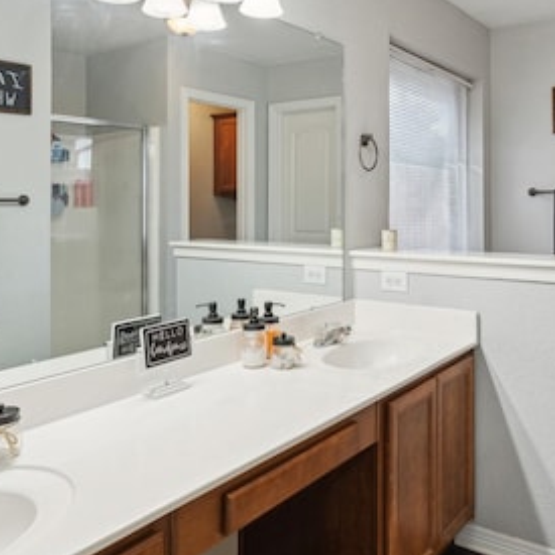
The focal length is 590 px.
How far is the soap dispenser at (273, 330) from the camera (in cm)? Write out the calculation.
Edge pixels: (268, 300), (270, 359)
Actual span ≈ 19.2 cm
Span in pixels = √((270 − 268)² + (359 − 300)²) = 59 px
Depth = focal length × actual span / span in pixels = 590 × 19.2 / 59 = 192.0 cm
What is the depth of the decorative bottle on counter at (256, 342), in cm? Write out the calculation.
Edge pixels: (257, 308), (254, 368)
Actual span ≈ 18.8 cm
Span in pixels = √((257 − 254)² + (368 − 308)²) = 60 px
Depth = focal length × actual span / span in pixels = 590 × 18.8 / 60 = 184.9 cm
